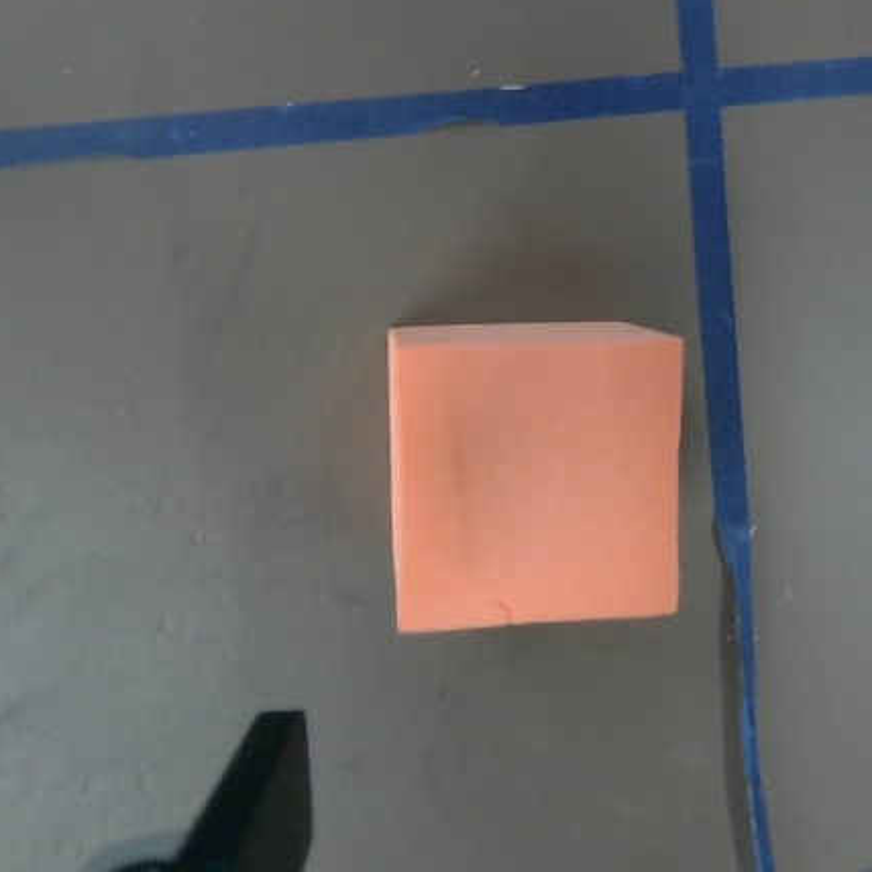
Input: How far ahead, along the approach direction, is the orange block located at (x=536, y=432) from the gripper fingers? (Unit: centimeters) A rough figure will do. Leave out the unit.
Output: 4
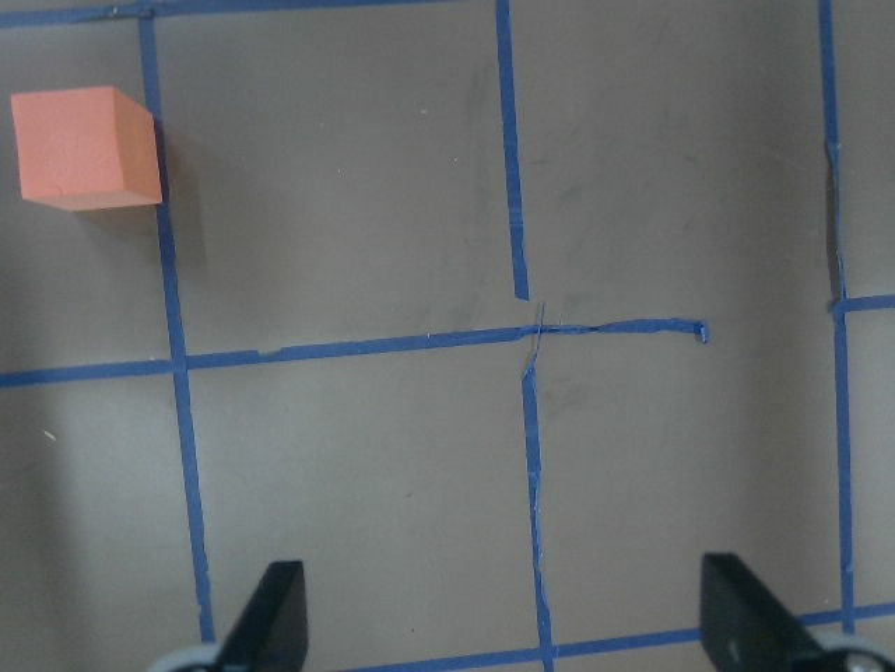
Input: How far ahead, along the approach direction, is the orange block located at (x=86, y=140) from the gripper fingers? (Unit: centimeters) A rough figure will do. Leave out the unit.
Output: 24
